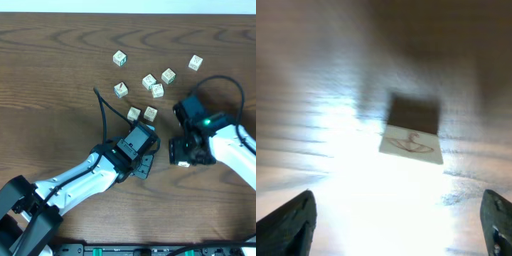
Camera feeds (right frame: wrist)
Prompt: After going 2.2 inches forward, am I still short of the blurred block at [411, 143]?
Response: no

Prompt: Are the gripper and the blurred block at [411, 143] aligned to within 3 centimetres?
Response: yes

